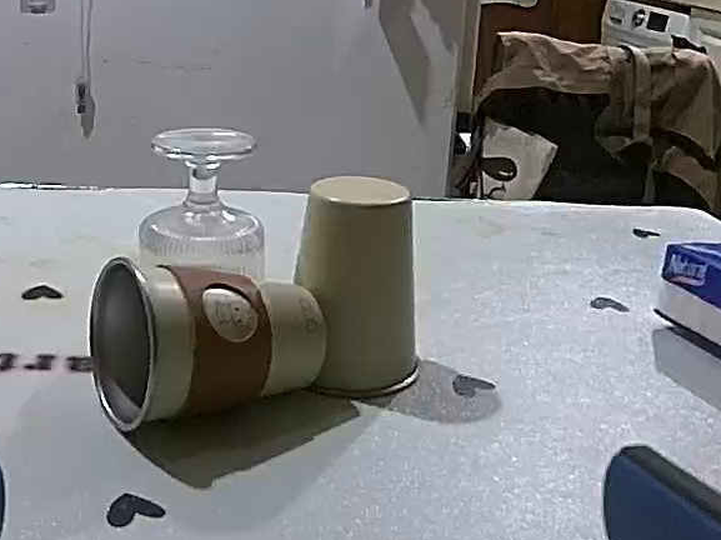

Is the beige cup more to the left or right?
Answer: left
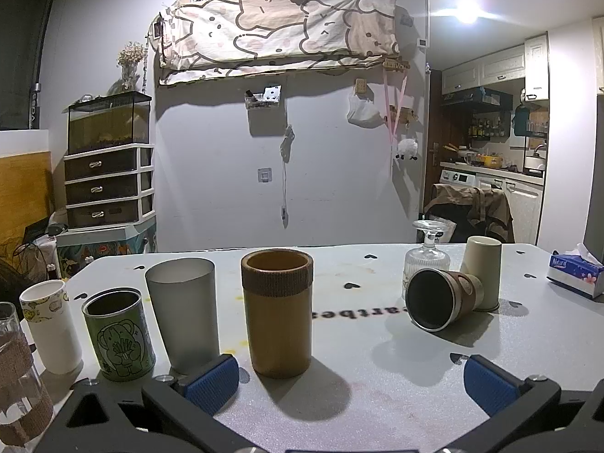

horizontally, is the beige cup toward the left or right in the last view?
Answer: right
